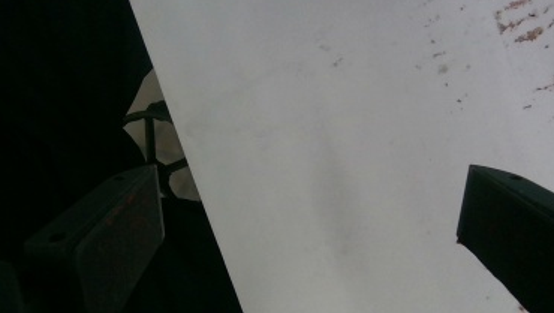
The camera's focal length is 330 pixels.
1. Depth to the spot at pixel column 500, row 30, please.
20 cm
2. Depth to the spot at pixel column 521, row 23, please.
20 cm
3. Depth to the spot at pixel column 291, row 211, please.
22 cm
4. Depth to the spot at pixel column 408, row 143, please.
21 cm
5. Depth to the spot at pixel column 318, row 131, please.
22 cm
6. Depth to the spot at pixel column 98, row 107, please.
34 cm
